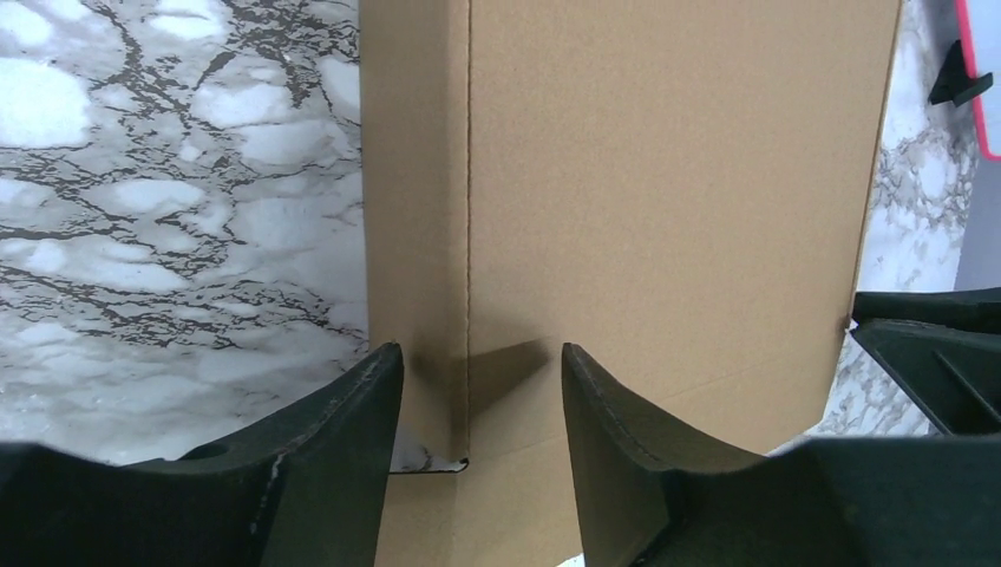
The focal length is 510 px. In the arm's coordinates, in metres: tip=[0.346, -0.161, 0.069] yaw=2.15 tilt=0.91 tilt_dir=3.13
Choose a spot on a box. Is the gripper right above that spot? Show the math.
Box: pixel (620, 147)
Where the gripper would land: (480, 354)
Gap right in the picture ≈ 0.044 m
Gap up in the picture ≈ 0.061 m
Picture right, in the arm's axes = (cos(yaw), sin(yaw)) = (cos(2.15), sin(2.15)) = (-0.547, 0.837)
Picture up, in the arm's axes = (-sin(yaw), cos(yaw)) = (-0.837, -0.547)
Move = gap right × picture right + gap up × picture up = 0.044 × (-0.547, 0.837) + 0.061 × (-0.837, -0.547) = (-0.075, 0.003) m
Target = tip + move = (0.346, -0.161) + (-0.075, 0.003) = (0.271, -0.158) m
Length of the move = √((-0.075)² + 0.003²) = 0.075 m
Lined up (within 0.02 m)? 0.075 ≥ 0.02, so no
